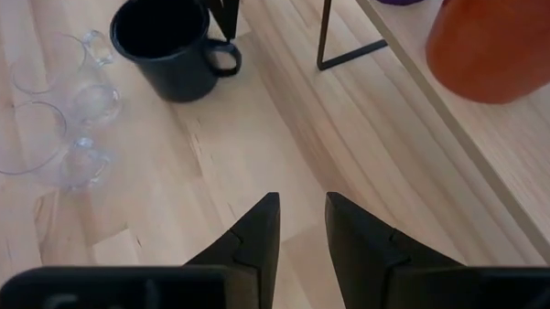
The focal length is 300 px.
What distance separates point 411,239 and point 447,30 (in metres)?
0.154

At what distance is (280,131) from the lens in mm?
349

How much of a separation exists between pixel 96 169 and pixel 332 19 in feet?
1.169

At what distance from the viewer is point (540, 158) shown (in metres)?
0.175

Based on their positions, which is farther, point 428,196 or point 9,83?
point 9,83

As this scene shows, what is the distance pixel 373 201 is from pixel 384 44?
212 mm

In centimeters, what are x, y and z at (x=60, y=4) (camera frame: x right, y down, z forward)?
(-31.9, -22.4, 44.3)

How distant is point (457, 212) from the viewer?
30.7 cm

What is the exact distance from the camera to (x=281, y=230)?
308 mm

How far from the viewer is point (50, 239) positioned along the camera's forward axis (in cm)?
31.4

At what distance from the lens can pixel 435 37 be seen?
0.186m

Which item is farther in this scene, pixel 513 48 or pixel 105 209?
pixel 105 209

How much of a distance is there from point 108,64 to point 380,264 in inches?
17.27

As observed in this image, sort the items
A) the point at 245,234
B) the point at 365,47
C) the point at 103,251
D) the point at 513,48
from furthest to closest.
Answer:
the point at 365,47 → the point at 103,251 → the point at 513,48 → the point at 245,234

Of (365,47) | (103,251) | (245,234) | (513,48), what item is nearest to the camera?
(245,234)

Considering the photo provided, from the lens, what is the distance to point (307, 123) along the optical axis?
13.84 inches

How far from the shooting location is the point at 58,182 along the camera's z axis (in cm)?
33.8

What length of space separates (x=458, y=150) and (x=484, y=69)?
0.638 ft

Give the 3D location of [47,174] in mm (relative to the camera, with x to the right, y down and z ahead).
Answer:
(-261, 22, 342)

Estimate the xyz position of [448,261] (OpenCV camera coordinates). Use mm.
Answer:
(37, 23, 62)

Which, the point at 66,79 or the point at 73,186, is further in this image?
the point at 66,79

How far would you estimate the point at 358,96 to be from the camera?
1.189 feet
